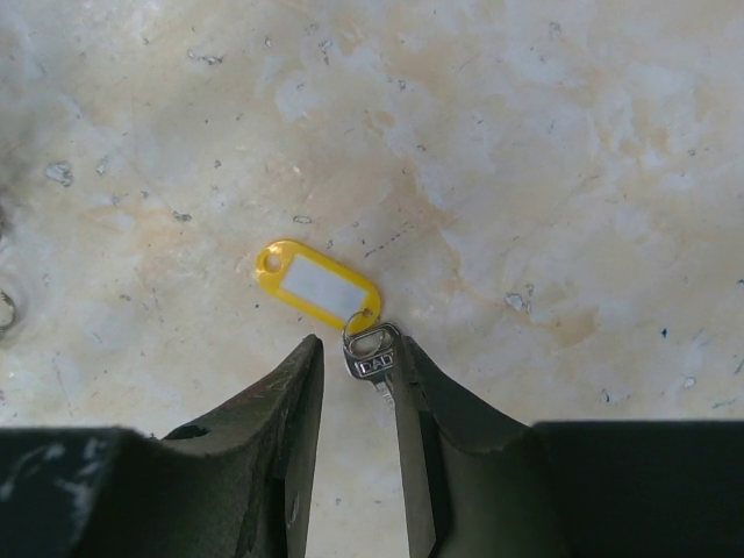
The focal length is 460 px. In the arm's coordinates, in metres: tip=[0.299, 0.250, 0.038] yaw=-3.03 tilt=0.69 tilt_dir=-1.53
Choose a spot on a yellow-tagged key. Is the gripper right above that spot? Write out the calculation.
Yellow-tagged key: pixel (295, 273)
Spot straight below the gripper: (357, 324)
Gap right in the picture ≈ -0.023 m
Gap up in the picture ≈ 0.020 m
Picture right, in the arm's axes = (cos(yaw), sin(yaw)) = (cos(-3.03), sin(-3.03)) = (-0.994, -0.111)
Picture up, in the arm's axes = (-sin(yaw), cos(yaw)) = (0.111, -0.994)
Move = gap right × picture right + gap up × picture up = -0.023 × (-0.994, -0.111) + 0.020 × (0.111, -0.994) = (0.025, -0.017) m
New position = tip + move = (0.299, 0.250) + (0.025, -0.017) = (0.324, 0.233) m
Length of the move = √(0.025² + (-0.017)²) = 0.030 m
Lined up (within 0.02 m)? 0.030 ≥ 0.02, so no
